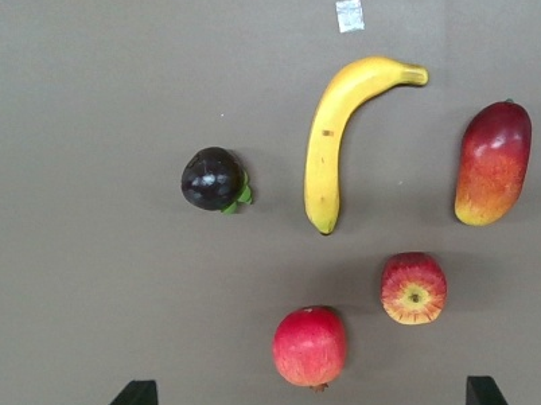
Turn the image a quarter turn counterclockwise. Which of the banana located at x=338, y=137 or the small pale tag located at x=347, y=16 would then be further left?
The small pale tag.
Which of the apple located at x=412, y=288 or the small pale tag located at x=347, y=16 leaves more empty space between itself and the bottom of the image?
The small pale tag.
